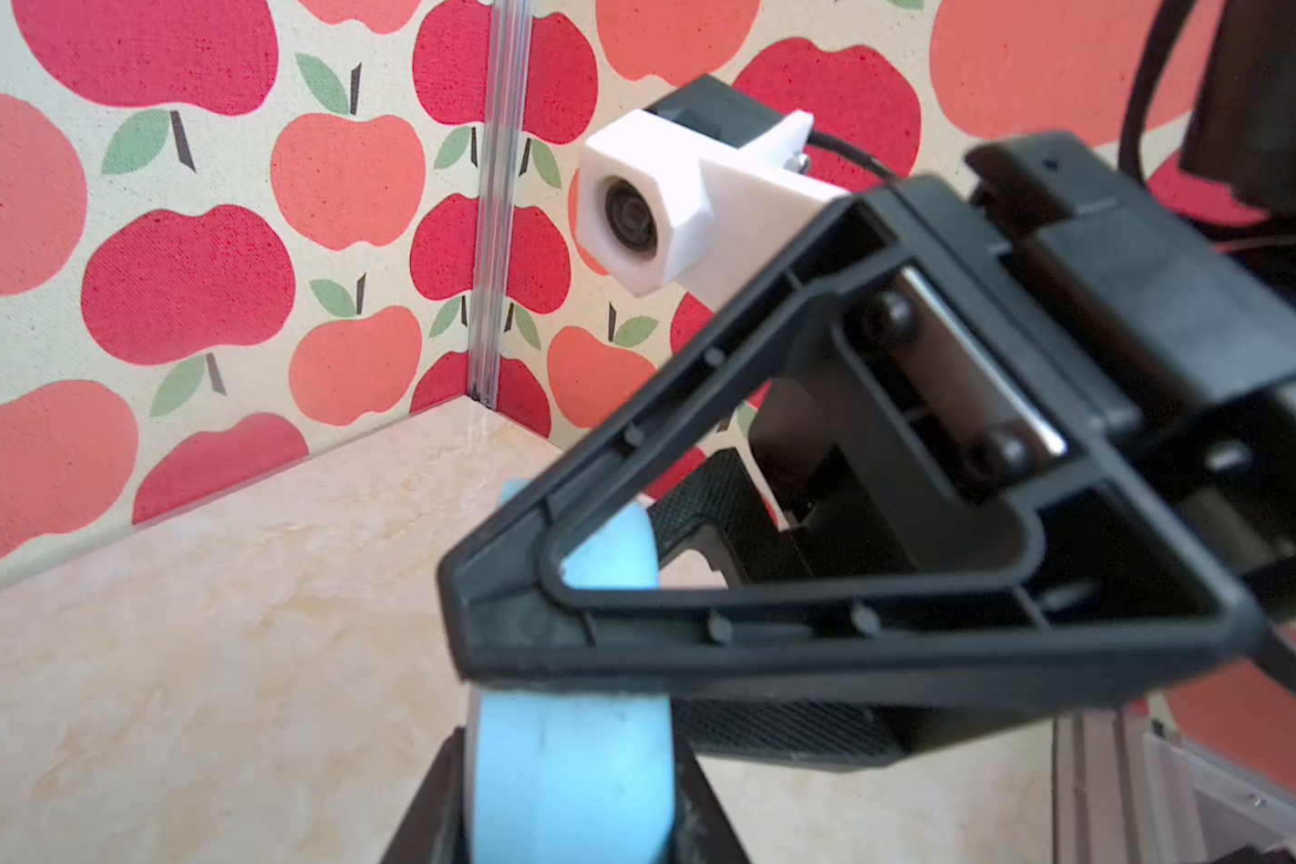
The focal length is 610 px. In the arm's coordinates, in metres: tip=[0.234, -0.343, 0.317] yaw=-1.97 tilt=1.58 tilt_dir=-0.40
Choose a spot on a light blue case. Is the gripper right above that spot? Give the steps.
Light blue case: pixel (570, 823)
Going straight down, the gripper lands at: (564, 757)
Offset right in the picture ≈ -0.001 m
Offset up in the picture ≈ -0.018 m
Picture right, in the arm's axes = (cos(yaw), sin(yaw)) = (cos(-1.97), sin(-1.97)) = (-0.389, -0.921)
Picture up, in the arm's axes = (-sin(yaw), cos(yaw)) = (0.921, -0.389)
Move = offset right · picture right + offset up · picture up = -0.001 · (-0.389, -0.921) + (-0.018) · (0.921, -0.389) = (-0.016, 0.008) m
Goal = tip + move = (0.234, -0.343) + (-0.016, 0.008) = (0.218, -0.335) m
Length of the move = √((-0.016)² + 0.008²) = 0.018 m
Lined up (within 0.02 m)? 0.018 < 0.02, so yes
